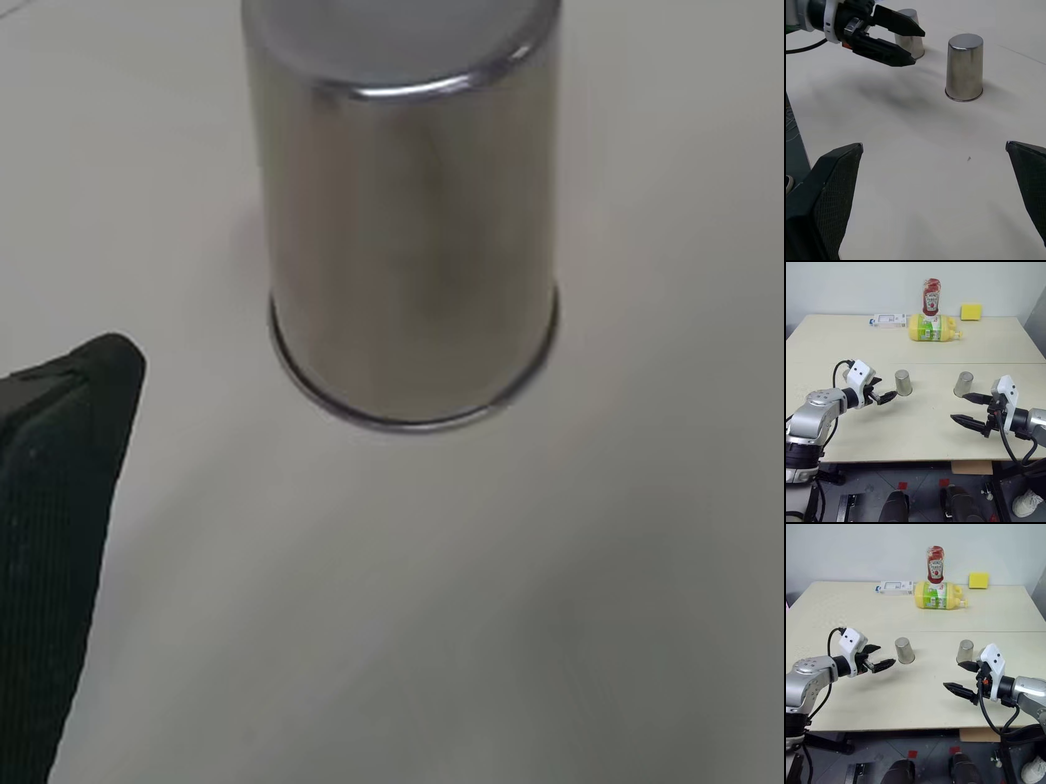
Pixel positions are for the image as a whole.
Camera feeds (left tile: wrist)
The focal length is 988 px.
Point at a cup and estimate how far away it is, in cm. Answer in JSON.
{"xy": [404, 165], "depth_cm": 14.1}
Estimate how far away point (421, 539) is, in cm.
17.8
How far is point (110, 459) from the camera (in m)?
0.09
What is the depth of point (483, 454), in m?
0.19
